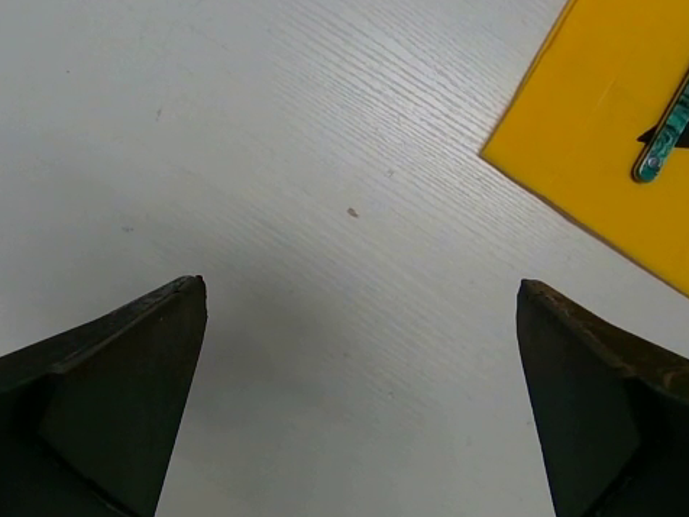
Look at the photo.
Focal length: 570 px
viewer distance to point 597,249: 31.5 cm
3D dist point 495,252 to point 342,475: 15.4 cm
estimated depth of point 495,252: 31.5 cm
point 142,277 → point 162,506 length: 13.1 cm
